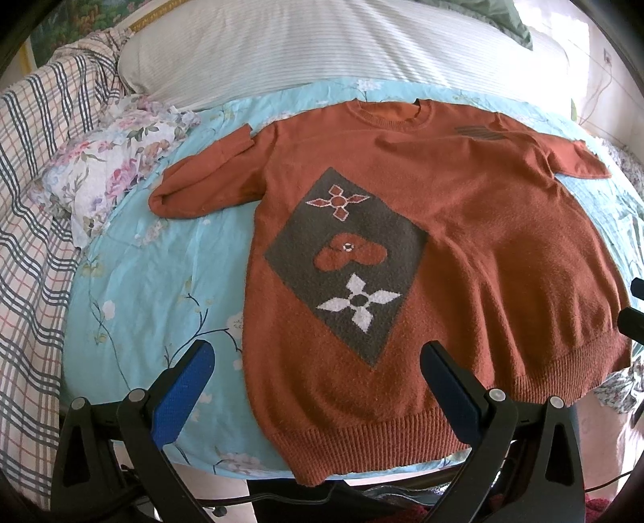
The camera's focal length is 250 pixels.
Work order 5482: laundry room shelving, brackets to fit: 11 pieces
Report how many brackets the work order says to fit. The work order says to fit 11 brackets.
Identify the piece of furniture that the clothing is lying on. a bed
what is distance of pixel (x=376, y=358) to the camera
Tell me briefly. 0.184 m, roughly.
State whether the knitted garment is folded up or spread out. spread out
Tell me the distance from the camera to the rust-orange knitted sweater @ (x=463, y=225). Tell me briefly. 0.250 m.
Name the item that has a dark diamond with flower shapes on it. a knitted sweater
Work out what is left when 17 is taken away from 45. 28
